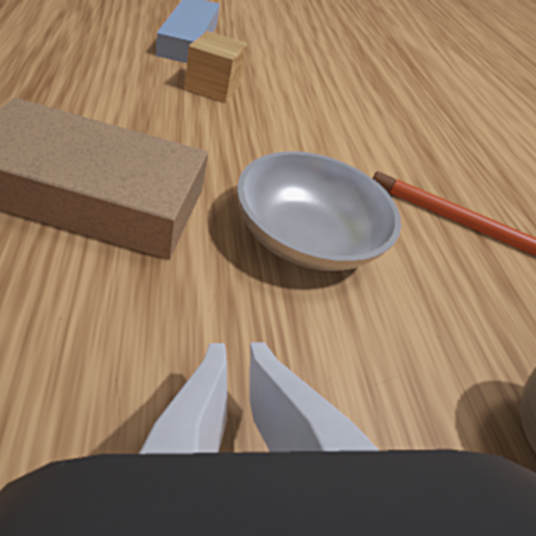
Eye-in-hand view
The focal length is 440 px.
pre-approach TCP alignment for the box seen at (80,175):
70 millimetres to the left, 72 millimetres up
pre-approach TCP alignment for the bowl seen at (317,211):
52 millimetres to the right, 53 millimetres up
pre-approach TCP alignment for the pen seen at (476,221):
151 millimetres to the right, 46 millimetres up
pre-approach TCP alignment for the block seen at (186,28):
28 millimetres to the left, 198 millimetres up
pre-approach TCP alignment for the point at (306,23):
97 millimetres to the right, 244 millimetres up
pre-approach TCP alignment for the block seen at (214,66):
6 millimetres to the left, 152 millimetres up
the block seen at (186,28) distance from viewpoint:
365 millimetres
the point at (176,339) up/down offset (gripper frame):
3 millimetres up
